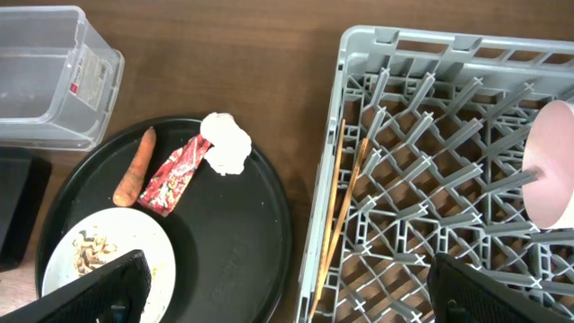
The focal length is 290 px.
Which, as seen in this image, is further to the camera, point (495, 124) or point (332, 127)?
point (495, 124)

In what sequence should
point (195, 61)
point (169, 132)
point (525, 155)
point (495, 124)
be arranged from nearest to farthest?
point (525, 155) → point (495, 124) → point (169, 132) → point (195, 61)

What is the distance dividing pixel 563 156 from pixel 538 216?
0.063 m

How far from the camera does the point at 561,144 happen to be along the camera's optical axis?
262 mm

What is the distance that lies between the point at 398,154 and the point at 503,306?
0.361 m

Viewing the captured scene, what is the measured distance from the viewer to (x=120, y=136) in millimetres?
452

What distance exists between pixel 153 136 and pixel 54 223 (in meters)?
0.191

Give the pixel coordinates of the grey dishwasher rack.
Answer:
(430, 117)

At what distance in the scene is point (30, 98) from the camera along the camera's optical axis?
1.672ft

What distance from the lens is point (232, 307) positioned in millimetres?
375

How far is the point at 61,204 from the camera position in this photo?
432 mm

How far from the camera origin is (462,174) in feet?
1.142

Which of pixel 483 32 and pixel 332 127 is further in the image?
pixel 483 32

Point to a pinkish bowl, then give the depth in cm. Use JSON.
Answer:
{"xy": [554, 175], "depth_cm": 26.8}

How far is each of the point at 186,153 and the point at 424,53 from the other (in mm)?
361

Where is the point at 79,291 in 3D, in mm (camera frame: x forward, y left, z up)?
(66, 47, -30)

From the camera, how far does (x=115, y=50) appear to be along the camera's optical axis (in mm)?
507

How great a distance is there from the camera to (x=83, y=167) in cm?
44.3

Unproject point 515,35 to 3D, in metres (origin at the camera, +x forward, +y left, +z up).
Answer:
(0.461, -0.370, 0.200)
